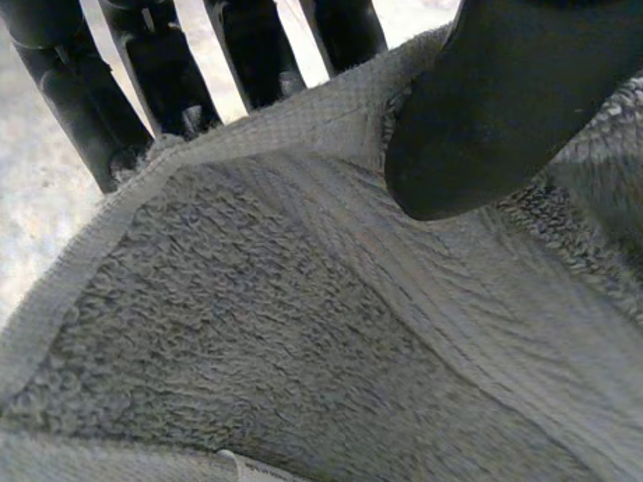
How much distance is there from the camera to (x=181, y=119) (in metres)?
0.706

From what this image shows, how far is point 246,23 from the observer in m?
0.746

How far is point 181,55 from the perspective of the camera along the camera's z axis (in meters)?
0.710

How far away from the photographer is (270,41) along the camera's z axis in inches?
30.08

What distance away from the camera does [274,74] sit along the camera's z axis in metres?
0.772

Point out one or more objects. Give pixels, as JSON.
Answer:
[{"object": "towel", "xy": [274, 351]}]

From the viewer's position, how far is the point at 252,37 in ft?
2.471
